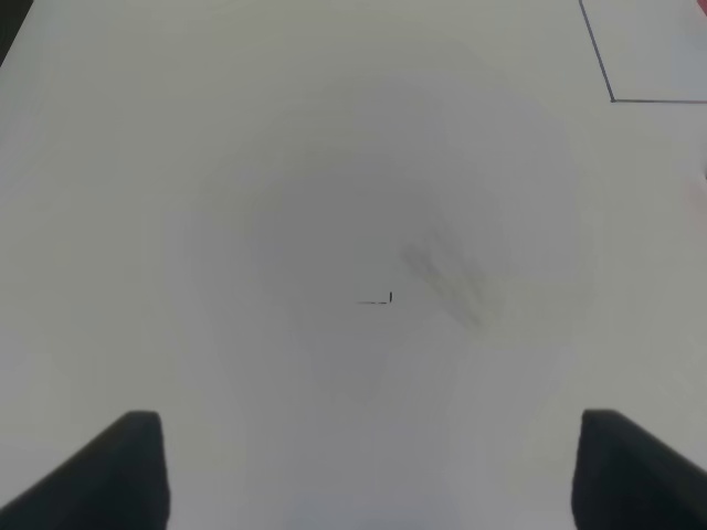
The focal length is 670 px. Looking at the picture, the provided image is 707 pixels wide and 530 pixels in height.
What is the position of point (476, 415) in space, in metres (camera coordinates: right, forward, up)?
(0.068, 0.367, -0.084)

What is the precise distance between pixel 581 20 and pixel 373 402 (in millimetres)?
378

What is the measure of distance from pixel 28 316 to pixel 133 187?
110mm

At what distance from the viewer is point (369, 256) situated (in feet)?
1.40

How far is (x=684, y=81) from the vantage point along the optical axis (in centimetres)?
51.7

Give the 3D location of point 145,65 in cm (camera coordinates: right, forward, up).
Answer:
(-16.2, 53.0, 15.3)

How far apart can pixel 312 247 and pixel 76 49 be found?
10.84 inches

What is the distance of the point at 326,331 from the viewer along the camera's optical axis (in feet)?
1.30

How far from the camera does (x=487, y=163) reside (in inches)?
18.54

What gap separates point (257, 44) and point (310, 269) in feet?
0.74

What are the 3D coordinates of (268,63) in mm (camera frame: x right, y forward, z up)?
(-66, 531, 156)

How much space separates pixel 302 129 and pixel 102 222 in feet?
0.50

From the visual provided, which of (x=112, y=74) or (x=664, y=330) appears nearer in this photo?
(x=664, y=330)

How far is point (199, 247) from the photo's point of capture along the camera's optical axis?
0.43 meters

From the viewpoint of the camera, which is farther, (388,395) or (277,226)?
(277,226)

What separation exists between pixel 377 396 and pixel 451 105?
240 millimetres

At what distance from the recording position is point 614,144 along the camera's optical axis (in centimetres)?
48.1

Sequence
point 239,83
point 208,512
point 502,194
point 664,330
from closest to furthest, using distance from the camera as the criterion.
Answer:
point 208,512 < point 664,330 < point 502,194 < point 239,83

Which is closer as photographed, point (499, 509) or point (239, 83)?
point (499, 509)

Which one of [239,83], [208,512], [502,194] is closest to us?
[208,512]

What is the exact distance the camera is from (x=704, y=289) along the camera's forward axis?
412mm

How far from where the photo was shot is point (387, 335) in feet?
1.30

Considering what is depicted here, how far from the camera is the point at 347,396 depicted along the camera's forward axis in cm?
37.3
